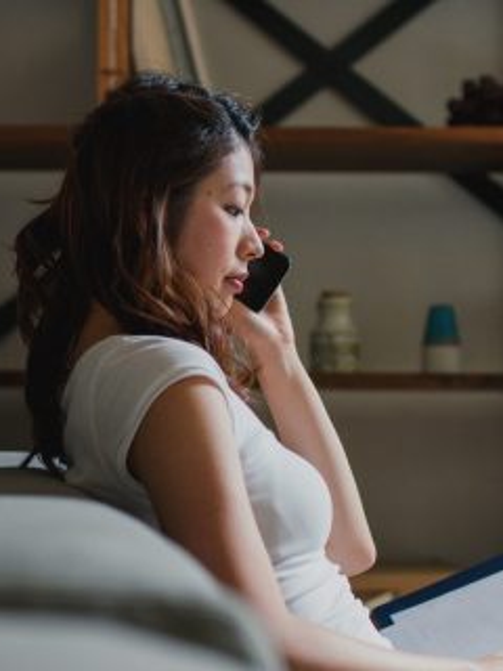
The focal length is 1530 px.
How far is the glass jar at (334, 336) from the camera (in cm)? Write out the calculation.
Opposite edges: (334, 289), (334, 372)
Physical span ≈ 15.9 cm
Span in pixels = 372 − 289 = 83 px
Distance = focal length × physical span ÷ span in pixels = 1530 × 15.9 ÷ 83 = 293.1 cm
